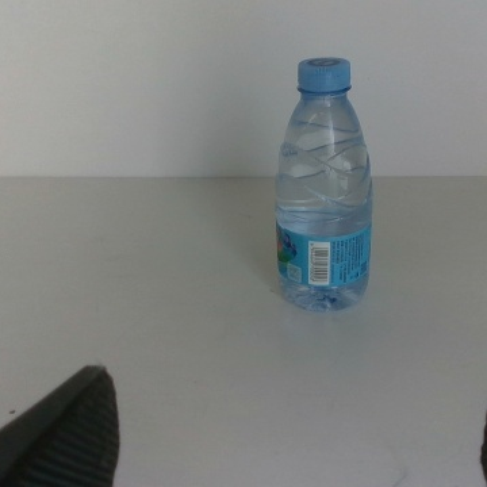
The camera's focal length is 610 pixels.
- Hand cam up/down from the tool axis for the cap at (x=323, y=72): up
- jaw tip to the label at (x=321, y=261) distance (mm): 269
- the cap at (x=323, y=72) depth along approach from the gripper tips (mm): 259
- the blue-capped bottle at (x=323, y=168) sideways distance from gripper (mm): right 25
